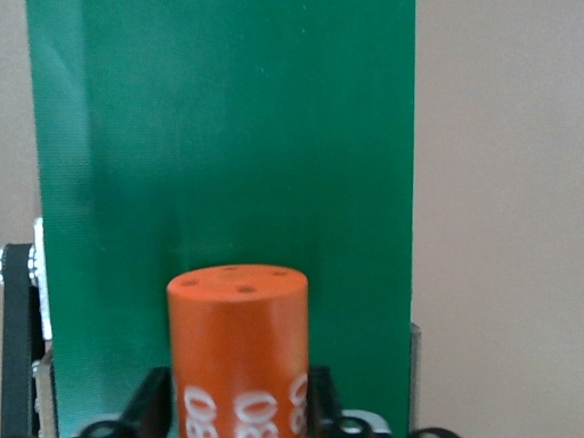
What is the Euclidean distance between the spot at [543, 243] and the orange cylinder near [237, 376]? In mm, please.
253mm.
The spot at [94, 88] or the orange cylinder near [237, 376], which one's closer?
The orange cylinder near [237, 376].
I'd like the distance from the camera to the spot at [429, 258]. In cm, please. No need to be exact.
28cm.
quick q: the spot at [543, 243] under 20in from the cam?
Yes.
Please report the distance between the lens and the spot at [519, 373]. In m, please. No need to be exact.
0.30m.
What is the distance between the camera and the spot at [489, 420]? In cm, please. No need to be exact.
30cm.
